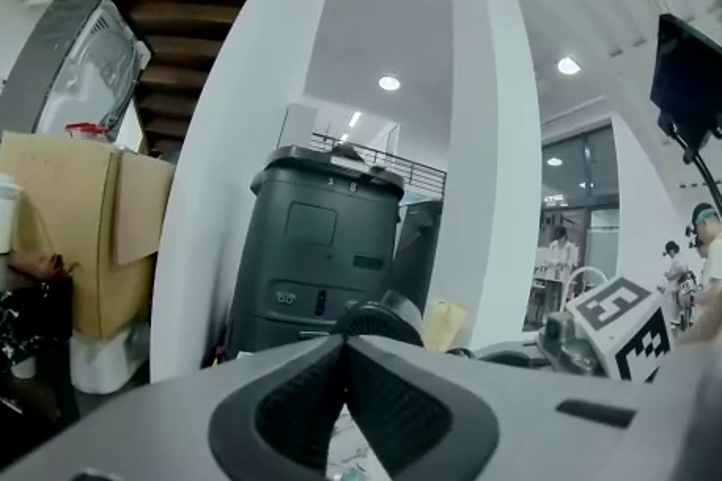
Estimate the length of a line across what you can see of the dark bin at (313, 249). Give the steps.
Actual size ~ 51.9 cm
Opposite edges: (245, 246), (390, 272)
Apparent size = sqrt((390 - 245)**2 + (272 - 246)**2) = 147 px
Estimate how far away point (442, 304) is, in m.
0.474
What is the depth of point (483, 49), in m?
0.644
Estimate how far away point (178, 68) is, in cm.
157.9
